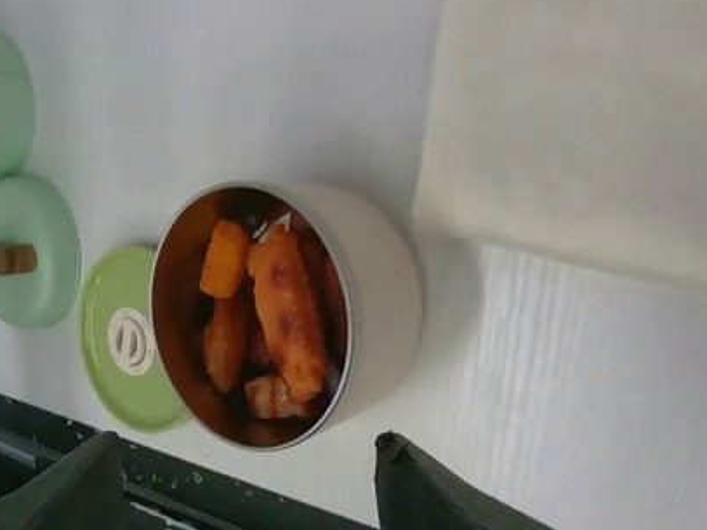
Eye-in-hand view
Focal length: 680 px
To reach the lime-green lid at pixel (129, 381) from the image centre, should the gripper move away from or towards the image's left edge?
towards
Which thirds line could the lime-green lid at pixel (129, 381) reach without crossing the centre of the frame: left or right?
left
